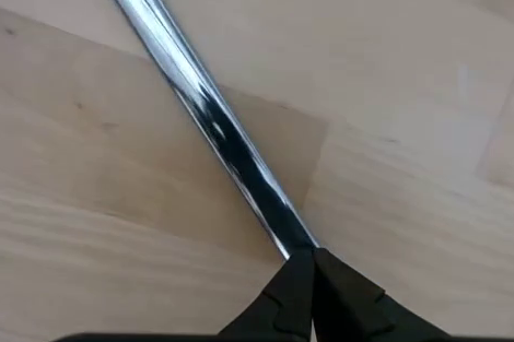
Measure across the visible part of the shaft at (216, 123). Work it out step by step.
Real span ~ 1.0 cm
Edges: (202, 132), (233, 113)
Apparent span = sqrt((233 - 202)**2 + (132 - 113)**2) = 36 px
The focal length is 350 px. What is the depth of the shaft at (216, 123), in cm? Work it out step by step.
Depth = focal length * real span / apparent span = 350 * 1.0 / 36 = 9.7 cm
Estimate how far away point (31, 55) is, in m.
0.093
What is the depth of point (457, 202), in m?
0.113
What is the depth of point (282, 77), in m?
0.101
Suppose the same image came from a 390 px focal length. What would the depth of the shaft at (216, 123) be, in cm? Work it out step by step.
Depth = focal length * real span / apparent span = 390 * 1.0 / 36 = 10.8 cm
